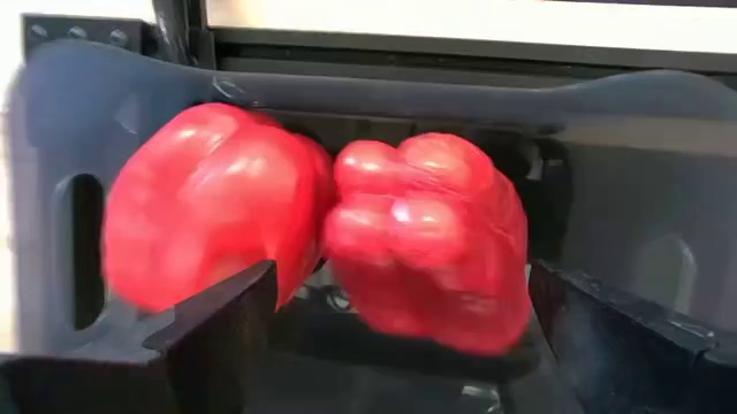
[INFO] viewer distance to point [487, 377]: 0.198 meters
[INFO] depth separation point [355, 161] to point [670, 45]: 0.032 meters
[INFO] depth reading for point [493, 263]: 0.110 meters
